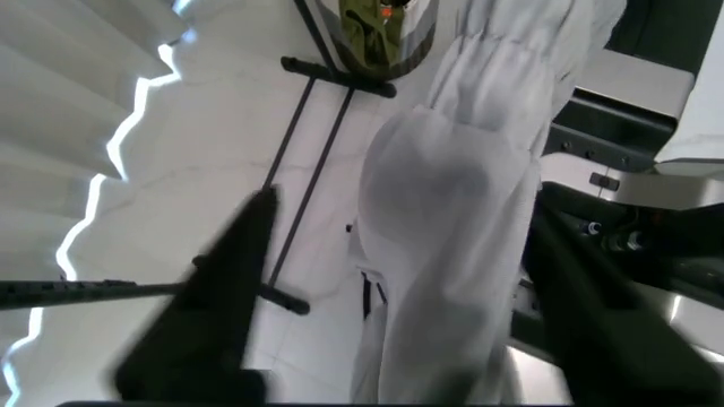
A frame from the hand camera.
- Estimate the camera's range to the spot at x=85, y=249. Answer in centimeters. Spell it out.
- one hundred twenty-six centimetres
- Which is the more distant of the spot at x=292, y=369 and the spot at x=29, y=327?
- the spot at x=29, y=327
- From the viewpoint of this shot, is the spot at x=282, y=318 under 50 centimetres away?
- no
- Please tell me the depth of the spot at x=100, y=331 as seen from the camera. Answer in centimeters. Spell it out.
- one hundred twenty centimetres
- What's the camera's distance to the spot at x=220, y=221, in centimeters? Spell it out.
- one hundred nineteen centimetres
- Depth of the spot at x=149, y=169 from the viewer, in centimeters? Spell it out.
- one hundred twenty-eight centimetres
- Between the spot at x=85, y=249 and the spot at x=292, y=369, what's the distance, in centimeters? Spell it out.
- eighty-five centimetres
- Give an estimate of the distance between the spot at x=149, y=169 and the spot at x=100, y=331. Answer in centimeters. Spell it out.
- fifty-six centimetres
